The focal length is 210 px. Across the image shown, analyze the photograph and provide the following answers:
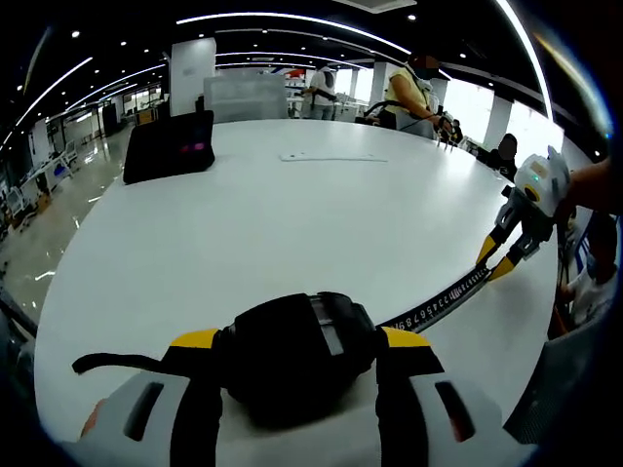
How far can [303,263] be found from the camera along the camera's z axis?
8.84 inches

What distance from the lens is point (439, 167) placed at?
65.9cm

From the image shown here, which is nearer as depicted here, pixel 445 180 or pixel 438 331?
pixel 438 331

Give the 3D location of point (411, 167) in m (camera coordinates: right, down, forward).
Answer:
(0.314, -0.208, 0.566)

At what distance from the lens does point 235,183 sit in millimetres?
350

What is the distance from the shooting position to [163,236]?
0.23 metres

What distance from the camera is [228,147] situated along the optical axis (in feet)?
1.72

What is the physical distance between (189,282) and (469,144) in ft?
19.37

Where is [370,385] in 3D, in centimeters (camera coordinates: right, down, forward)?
(4.9, 12.1, 12.7)

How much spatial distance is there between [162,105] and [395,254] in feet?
19.11

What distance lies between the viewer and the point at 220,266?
20.5cm

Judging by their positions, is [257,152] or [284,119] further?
[284,119]

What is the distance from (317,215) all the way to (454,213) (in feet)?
1.04

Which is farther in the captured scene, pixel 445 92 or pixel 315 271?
pixel 445 92

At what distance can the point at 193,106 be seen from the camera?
3512 millimetres

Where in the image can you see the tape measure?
(297, 354)

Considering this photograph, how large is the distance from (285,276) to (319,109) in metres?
2.85

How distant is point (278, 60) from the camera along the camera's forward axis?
16.176ft
